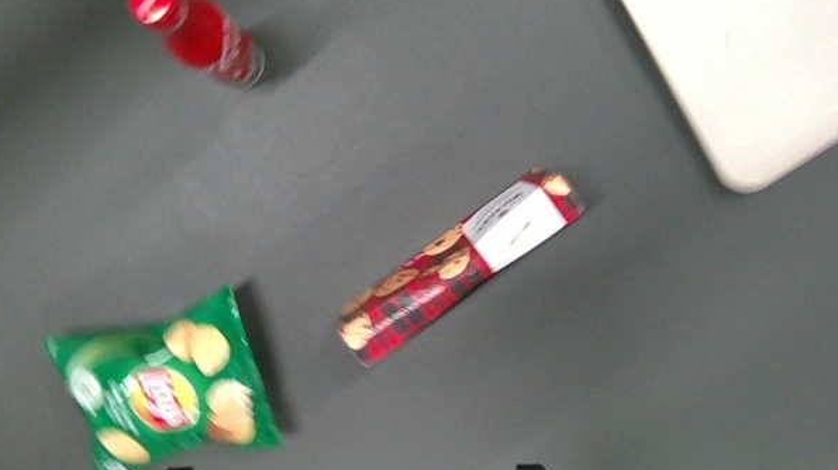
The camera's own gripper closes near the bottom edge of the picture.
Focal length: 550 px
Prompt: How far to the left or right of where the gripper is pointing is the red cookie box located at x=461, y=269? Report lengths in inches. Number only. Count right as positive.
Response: 3.2

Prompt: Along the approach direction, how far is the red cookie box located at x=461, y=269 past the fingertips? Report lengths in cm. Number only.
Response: 36.8

